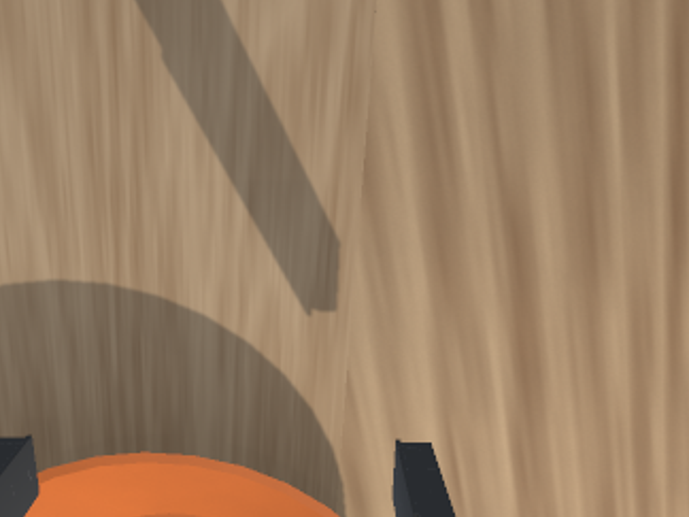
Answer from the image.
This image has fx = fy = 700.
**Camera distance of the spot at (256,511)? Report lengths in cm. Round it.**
19 cm.

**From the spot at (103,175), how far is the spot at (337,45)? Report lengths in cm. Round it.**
7 cm.

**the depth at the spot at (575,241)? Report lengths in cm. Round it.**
19 cm.

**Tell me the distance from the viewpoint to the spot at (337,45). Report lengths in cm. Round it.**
17 cm.

